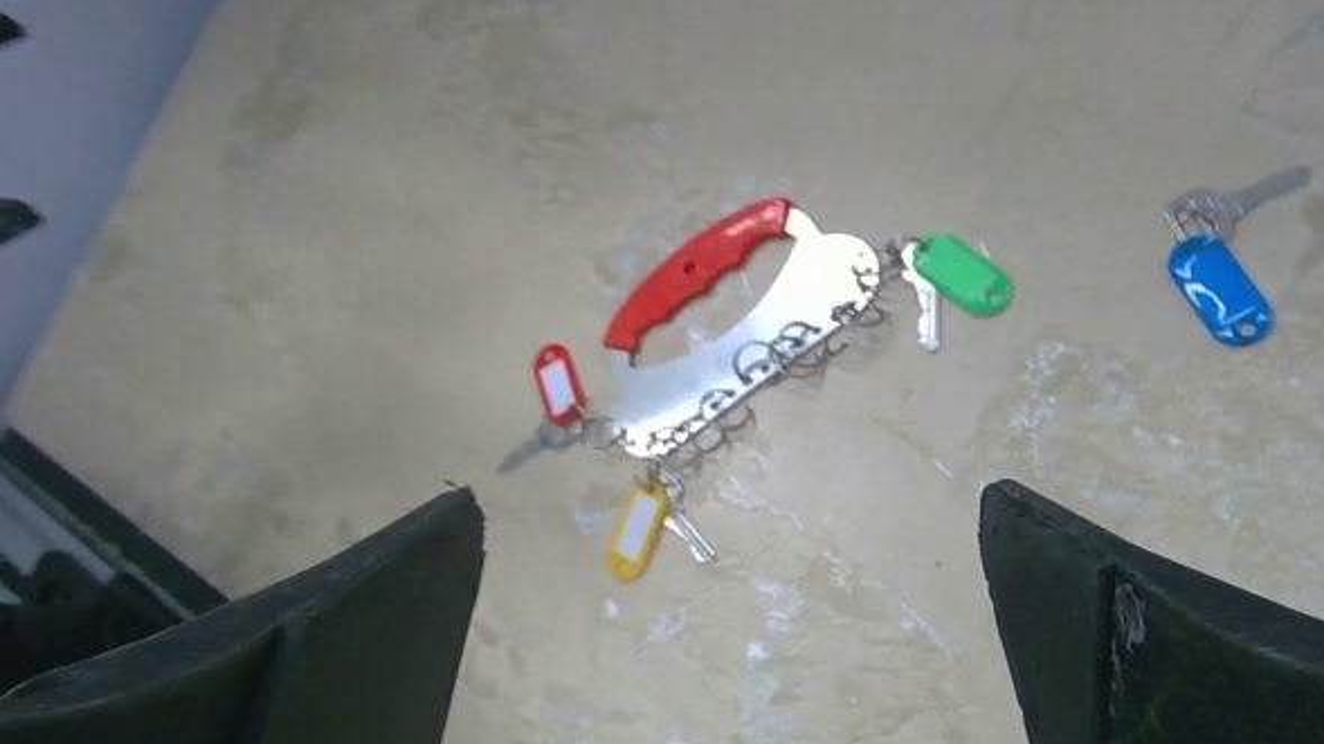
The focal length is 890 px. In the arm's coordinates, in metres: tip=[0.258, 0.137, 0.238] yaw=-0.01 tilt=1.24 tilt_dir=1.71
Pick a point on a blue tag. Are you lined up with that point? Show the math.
Blue tag: at (1205, 268)
Going straight down, the gripper lands at: (975, 608)
Error right in the picture ≈ 0.102 m
Error up in the picture ≈ 0.125 m
Picture right, in the arm's axes = (cos(yaw), sin(yaw)) = (cos(-0.01), sin(-0.01)) = (1.000, -0.010)
Picture up, in the arm's axes = (-sin(yaw), cos(yaw)) = (0.010, 1.000)
Move = error right × picture right + error up × picture up = 0.102 × (1.000, -0.010) + 0.125 × (0.010, 1.000) = (0.103, 0.124) m
New position = tip + move = (0.258, 0.137) + (0.103, 0.124) = (0.361, 0.261) m
Distance to move = √(0.103² + 0.124²) = 0.161 m
Lined up (within 0.02 m)? 0.161 ≥ 0.02, so no
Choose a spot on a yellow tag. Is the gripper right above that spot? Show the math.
Yellow tag: at (641, 524)
Going straight down, the gripper lands at: (975, 608)
Error right in the picture ≈ -0.152 m
Error up in the picture ≈ 0.044 m
Picture right, in the arm's axes = (cos(yaw), sin(yaw)) = (cos(-0.01), sin(-0.01)) = (1.000, -0.010)
Picture up, in the arm's axes = (-sin(yaw), cos(yaw)) = (0.010, 1.000)
Move = error right × picture right + error up × picture up = -0.152 × (1.000, -0.010) + 0.044 × (0.010, 1.000) = (-0.152, 0.046) m
New position = tip + move = (0.258, 0.137) + (-0.152, 0.046) = (0.106, 0.183) m
Distance to move = √((-0.152)² + 0.046²) = 0.159 m
Lined up (within 0.02 m)? 0.159 ≥ 0.02, so no
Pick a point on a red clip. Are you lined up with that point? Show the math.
Red clip: at (563, 392)
Going straight down, the gripper lands at: (975, 608)
Error right in the picture ≈ -0.201 m
Error up in the picture ≈ 0.118 m
Picture right, in the arm's axes = (cos(yaw), sin(yaw)) = (cos(-0.01), sin(-0.01)) = (1.000, -0.010)
Picture up, in the arm's axes = (-sin(yaw), cos(yaw)) = (0.010, 1.000)
Move = error right × picture right + error up × picture up = -0.201 × (1.000, -0.010) + 0.118 × (0.010, 1.000) = (-0.200, 0.120) m
New position = tip + move = (0.258, 0.137) + (-0.200, 0.120) = (0.058, 0.257) m
Distance to move = √((-0.200)² + 0.120²) = 0.233 m
Lined up (within 0.02 m)? 0.233 ≥ 0.02, so no
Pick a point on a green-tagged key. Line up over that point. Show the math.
Green-tagged key: at (960, 273)
Going straight down, the gripper lands at: (975, 608)
Error right in the picture ≈ 0.008 m
Error up in the picture ≈ 0.143 m
Picture right, in the arm's axes = (cos(yaw), sin(yaw)) = (cos(-0.01), sin(-0.01)) = (1.000, -0.010)
Picture up, in the arm's axes = (-sin(yaw), cos(yaw)) = (0.010, 1.000)
Move = error right × picture right + error up × picture up = 0.008 × (1.000, -0.010) + 0.143 × (0.010, 1.000) = (0.009, 0.143) m
New position = tip + move = (0.258, 0.137) + (0.009, 0.143) = (0.267, 0.280) m
Distance to move = √(0.009² + 0.143²) = 0.143 m
Already lined up (within 0.02 m)? 0.143 ≥ 0.02, so no
